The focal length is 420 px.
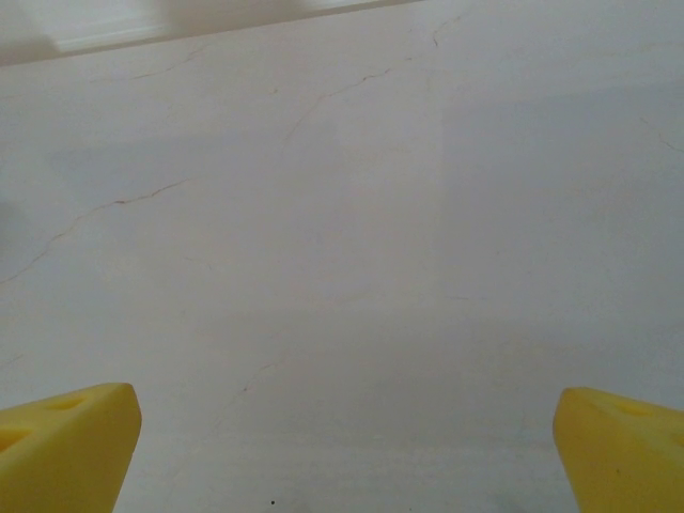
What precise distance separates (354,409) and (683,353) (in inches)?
4.78

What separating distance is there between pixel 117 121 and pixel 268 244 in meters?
0.205

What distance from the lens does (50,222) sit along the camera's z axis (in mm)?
265

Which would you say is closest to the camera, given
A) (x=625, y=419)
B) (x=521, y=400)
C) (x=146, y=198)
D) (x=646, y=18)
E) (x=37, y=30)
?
(x=625, y=419)

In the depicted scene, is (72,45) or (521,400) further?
(72,45)

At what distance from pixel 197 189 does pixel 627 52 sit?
28.7cm

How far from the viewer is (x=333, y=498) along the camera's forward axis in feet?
0.466

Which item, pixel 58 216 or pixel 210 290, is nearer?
pixel 210 290

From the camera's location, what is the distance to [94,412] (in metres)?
0.079

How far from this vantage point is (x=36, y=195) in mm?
287

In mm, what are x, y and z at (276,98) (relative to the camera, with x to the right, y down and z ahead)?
(-47, -116, 307)

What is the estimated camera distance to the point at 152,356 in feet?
0.622

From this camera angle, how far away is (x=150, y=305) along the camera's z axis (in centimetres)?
20.8

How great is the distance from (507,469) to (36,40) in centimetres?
56.7

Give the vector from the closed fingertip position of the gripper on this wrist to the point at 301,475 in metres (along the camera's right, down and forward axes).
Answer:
(-0.015, 0.044, 0.054)

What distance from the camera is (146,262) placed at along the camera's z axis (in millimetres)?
228

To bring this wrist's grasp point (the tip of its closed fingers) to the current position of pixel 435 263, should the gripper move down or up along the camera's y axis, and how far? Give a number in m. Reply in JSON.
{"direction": "up", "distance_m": 0.030}

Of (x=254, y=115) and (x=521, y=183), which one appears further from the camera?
(x=254, y=115)

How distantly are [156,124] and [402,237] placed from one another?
0.221 meters

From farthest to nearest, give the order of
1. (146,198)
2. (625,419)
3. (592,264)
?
(146,198)
(592,264)
(625,419)

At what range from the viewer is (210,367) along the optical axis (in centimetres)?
18.1

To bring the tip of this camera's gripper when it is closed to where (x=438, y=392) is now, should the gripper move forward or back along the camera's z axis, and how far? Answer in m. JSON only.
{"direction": "forward", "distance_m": 0.064}

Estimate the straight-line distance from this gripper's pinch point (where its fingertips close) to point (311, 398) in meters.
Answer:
0.075

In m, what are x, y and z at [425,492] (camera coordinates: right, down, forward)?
(0.029, 0.078, 0.138)

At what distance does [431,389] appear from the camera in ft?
0.521

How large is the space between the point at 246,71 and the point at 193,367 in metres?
0.256

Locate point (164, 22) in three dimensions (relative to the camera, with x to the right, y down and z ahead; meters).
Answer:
(-0.176, -0.234, 0.416)
